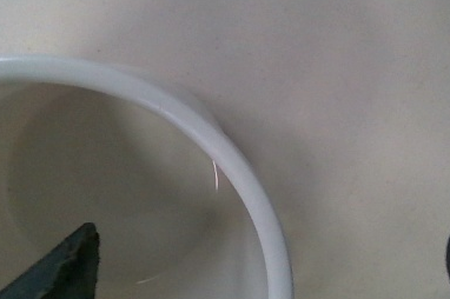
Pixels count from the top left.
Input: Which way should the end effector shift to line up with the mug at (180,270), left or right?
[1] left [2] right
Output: 1
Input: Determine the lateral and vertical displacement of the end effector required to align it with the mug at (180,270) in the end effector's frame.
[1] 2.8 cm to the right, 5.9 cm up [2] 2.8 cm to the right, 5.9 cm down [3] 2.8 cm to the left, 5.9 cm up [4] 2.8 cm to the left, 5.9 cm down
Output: 4
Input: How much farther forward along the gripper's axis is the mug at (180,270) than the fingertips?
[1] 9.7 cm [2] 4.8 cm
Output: 2
